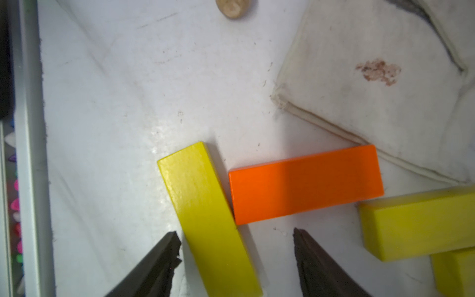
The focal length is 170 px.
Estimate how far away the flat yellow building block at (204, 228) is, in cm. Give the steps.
Actual size: about 2.9 cm
Opposite edges: (185, 236), (233, 218)
Apparent size = sqrt((233 - 185)^2 + (236 - 218)^2) = 51 px
Depth = focal length * actual size / apparent size = 170 * 2.9 / 51 = 9.7 cm
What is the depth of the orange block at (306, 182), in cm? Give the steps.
Actual size: about 9.0 cm
Opposite edges: (231, 198), (379, 168)
Apparent size = sqrt((379 - 231)^2 + (198 - 168)^2) = 151 px
Depth = focal length * actual size / apparent size = 170 * 9.0 / 151 = 10.1 cm
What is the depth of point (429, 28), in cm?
11.7
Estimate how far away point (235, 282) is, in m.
0.096
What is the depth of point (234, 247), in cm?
9.7
